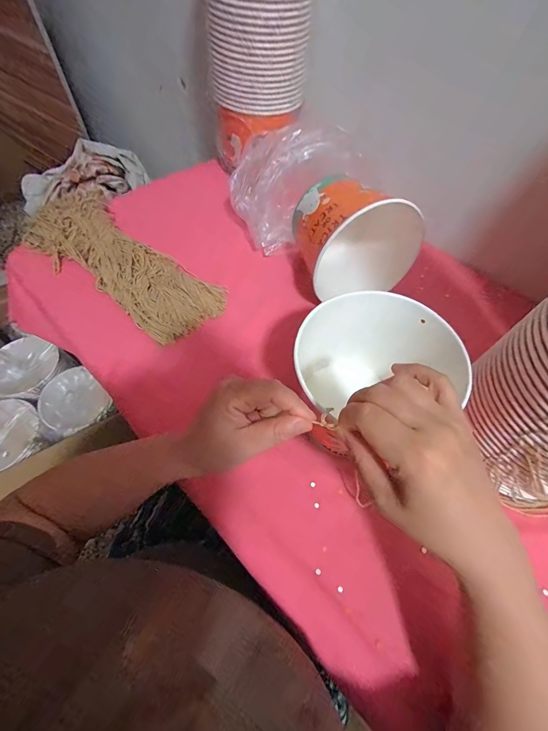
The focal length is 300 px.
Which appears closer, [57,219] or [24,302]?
[57,219]

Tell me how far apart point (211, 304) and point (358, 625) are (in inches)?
16.48

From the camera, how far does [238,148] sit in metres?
0.589

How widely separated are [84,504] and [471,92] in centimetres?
68.0

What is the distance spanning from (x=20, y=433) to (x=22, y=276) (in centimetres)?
34.3

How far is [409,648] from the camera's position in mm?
270

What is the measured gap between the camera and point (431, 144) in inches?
17.41

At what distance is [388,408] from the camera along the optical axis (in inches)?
7.36

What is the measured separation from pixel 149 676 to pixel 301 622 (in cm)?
13.6

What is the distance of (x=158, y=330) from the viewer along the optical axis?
43.1cm

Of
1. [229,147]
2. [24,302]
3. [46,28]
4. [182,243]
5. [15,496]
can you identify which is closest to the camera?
[15,496]

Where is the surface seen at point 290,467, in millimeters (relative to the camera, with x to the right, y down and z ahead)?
(19, 120, 357)

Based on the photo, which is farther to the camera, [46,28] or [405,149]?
[46,28]

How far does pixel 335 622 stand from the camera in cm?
29.2

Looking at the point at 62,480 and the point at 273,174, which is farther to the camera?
the point at 273,174

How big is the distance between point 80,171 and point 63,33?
1.531 feet

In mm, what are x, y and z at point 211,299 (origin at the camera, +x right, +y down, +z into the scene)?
(-95, -100, 463)

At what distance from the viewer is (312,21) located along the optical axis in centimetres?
47.0

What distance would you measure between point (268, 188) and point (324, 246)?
0.580ft

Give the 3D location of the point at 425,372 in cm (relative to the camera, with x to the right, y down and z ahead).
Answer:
(11.0, 0.5, 22.1)

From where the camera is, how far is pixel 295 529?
33.4 cm

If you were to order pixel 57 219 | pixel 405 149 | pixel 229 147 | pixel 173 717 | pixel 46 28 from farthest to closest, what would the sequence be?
1. pixel 46 28
2. pixel 229 147
3. pixel 57 219
4. pixel 405 149
5. pixel 173 717

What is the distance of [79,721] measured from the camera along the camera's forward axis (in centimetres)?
21.7
